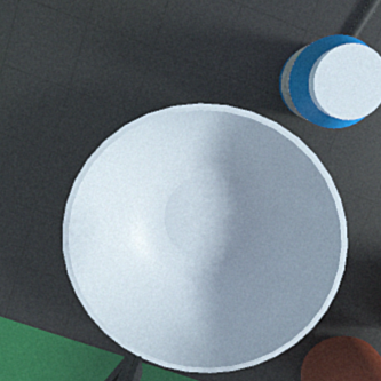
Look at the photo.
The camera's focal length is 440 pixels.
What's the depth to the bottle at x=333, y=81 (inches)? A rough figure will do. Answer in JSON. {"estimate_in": 7}
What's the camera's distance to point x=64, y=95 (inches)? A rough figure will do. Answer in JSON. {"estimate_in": 11}
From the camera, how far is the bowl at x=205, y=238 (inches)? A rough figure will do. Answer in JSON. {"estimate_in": 11}
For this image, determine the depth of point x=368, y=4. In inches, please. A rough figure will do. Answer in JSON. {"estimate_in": 9}
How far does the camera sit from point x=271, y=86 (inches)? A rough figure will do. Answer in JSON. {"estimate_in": 10}
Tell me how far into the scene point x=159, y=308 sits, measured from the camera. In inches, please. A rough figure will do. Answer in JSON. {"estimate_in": 11}
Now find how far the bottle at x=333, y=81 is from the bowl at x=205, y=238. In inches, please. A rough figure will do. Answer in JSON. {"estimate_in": 5}
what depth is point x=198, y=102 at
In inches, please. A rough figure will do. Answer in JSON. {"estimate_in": 10}
